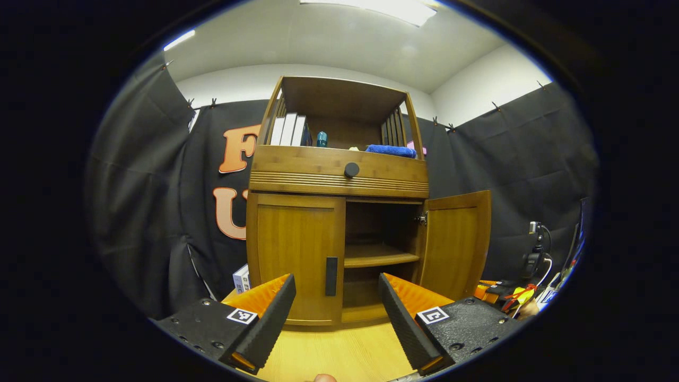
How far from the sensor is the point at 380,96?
71.5 cm

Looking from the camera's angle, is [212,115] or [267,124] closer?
[267,124]

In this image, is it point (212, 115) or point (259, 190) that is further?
point (212, 115)

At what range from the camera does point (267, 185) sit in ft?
1.43

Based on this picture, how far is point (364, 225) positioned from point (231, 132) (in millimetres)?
998

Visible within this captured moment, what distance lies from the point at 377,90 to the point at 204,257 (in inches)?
56.33

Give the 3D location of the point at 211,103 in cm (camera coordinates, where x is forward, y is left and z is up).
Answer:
(83.9, 96.4, 77.5)

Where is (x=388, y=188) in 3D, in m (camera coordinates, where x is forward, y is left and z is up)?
(0.489, -0.147, 0.016)

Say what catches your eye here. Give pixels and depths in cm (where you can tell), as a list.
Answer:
- pale yellow wooden tabletop [339,356]
- white box [239,278]: 48.5 cm
- round black knob [351,170]: 44.9 cm
- brown wooden double-door shoe cabinet [339,212]: 47.4 cm

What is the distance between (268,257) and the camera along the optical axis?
1.378 ft

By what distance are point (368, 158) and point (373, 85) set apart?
0.49 metres

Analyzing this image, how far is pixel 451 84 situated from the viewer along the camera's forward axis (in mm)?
1403

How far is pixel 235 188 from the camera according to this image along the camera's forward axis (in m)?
0.80

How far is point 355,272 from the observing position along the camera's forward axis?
81.6 centimetres

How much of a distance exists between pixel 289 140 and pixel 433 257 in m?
0.65

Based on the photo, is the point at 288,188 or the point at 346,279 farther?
the point at 346,279

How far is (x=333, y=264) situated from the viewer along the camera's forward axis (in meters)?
0.43

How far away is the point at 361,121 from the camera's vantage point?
0.95 m
